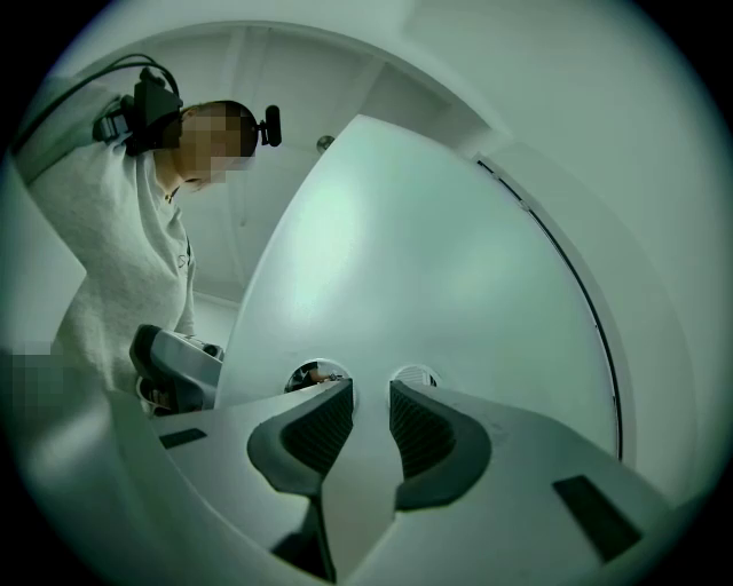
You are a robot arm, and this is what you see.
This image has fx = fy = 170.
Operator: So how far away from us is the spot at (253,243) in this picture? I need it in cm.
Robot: 303
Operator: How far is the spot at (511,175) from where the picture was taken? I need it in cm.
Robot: 65
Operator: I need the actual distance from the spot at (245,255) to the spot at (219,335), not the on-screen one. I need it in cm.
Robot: 242
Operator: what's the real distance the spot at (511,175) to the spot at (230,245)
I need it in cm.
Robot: 428
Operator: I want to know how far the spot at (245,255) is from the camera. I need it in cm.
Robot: 326
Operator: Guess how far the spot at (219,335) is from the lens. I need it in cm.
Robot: 375
